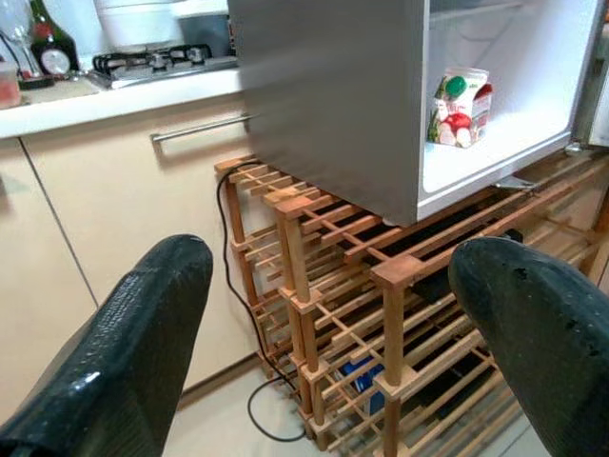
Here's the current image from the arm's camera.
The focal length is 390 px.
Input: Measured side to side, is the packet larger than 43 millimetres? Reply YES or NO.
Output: YES.
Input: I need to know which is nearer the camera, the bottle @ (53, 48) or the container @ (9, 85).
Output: The container.
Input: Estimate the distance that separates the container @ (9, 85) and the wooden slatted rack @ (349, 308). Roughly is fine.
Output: Around 670 millimetres.
